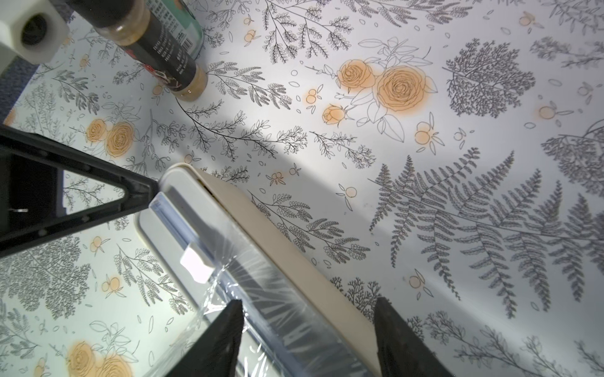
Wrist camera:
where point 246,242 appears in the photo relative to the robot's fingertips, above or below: Above.
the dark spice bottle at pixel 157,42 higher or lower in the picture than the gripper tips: Higher.
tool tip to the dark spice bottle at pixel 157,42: 0.213 meters.
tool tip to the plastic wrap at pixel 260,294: 0.023 meters.
